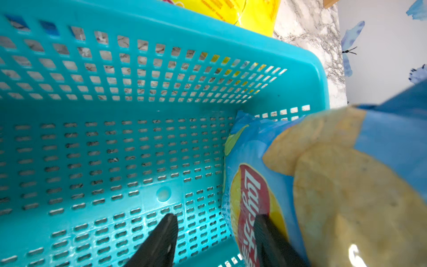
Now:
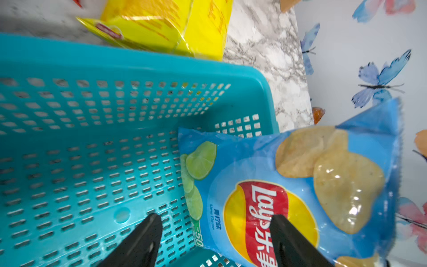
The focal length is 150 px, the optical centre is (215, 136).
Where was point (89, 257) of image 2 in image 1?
[133, 230]
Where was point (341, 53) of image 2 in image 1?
[388, 54]
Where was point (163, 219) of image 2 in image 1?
[199, 204]
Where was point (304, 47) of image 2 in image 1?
[343, 47]
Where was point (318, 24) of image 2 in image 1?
[362, 22]
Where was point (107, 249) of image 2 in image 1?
[148, 225]
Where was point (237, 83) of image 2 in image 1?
[294, 68]
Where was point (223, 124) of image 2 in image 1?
[265, 115]
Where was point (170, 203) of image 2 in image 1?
[206, 190]
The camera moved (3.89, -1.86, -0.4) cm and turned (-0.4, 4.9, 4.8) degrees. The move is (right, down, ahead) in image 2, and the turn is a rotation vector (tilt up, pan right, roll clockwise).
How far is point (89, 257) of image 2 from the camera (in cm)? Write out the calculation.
In image 1: (133, 230)
Lens distortion: small, but non-square pixels can throw off triangulation
Depth by eye ≈ 15.7 cm
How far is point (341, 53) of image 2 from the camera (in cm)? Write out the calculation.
In image 1: (388, 54)
Lens distortion: small, but non-square pixels can throw off triangulation
Depth by eye ≈ 44.3 cm
